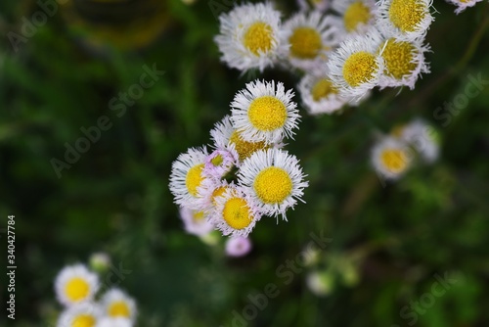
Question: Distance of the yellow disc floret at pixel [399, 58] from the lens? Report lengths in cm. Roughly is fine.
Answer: 23 cm from the camera.

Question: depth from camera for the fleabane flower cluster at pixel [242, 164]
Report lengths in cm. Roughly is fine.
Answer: I'd estimate 22 cm.

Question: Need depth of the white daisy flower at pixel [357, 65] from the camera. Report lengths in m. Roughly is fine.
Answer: Around 0.22 m.

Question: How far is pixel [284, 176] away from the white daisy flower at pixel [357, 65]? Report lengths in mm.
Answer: Close to 34 mm.

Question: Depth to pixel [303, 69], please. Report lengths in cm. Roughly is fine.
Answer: It's about 25 cm away.

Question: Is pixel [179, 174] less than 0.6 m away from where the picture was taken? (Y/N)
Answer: Y

